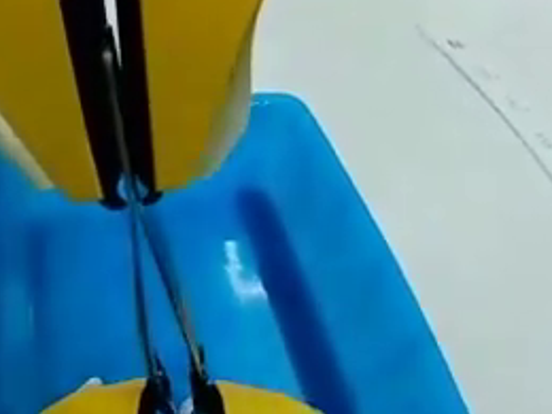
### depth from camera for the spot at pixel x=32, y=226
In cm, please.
about 16.1 centimetres

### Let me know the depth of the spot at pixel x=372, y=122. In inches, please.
about 10.5 inches

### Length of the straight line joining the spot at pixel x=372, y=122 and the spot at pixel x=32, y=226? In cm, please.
about 19.8 centimetres

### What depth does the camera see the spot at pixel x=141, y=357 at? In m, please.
about 0.148 metres

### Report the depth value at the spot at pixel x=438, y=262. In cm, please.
about 20.7 centimetres

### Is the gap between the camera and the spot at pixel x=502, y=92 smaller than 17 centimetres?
nope

